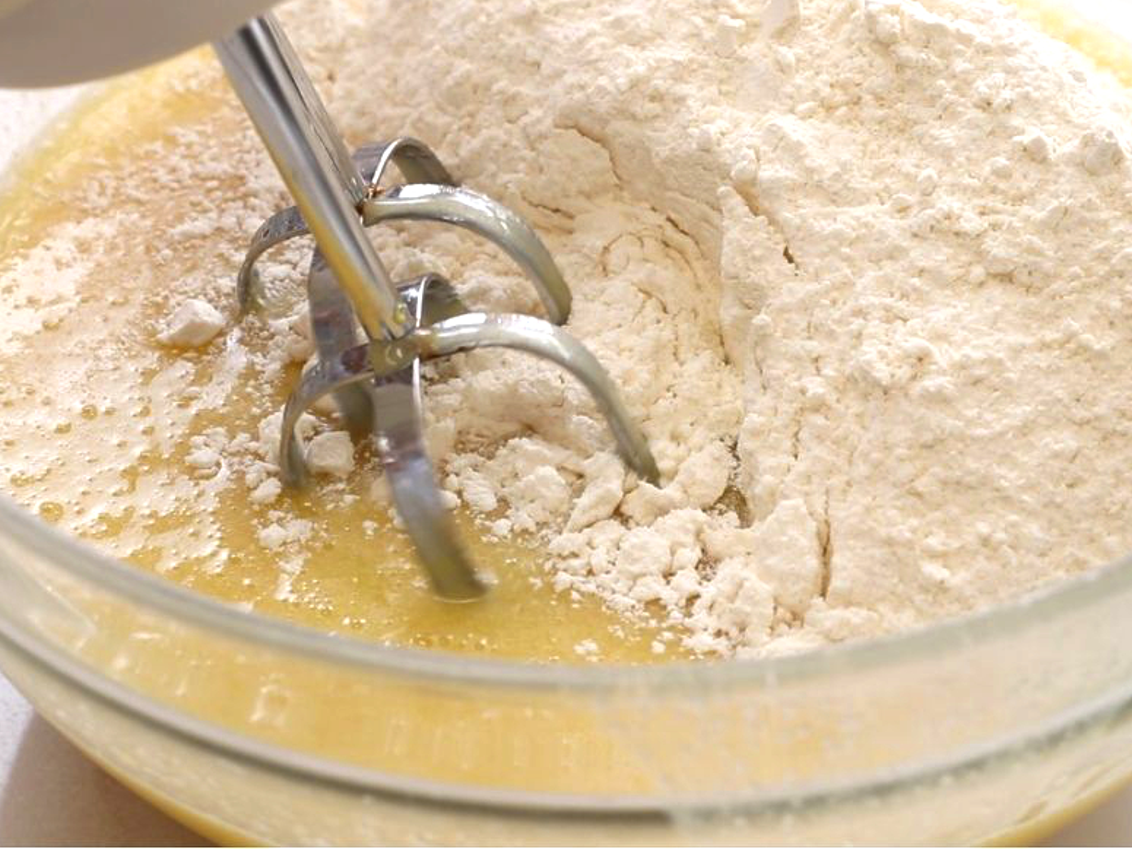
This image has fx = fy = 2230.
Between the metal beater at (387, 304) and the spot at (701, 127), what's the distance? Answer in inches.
2.6
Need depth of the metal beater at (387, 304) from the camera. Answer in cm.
36.8
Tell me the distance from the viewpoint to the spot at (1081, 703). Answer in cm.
30.3
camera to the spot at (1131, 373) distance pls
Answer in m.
0.349
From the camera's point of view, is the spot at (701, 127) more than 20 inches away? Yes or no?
No
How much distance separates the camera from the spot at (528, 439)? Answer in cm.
38.5
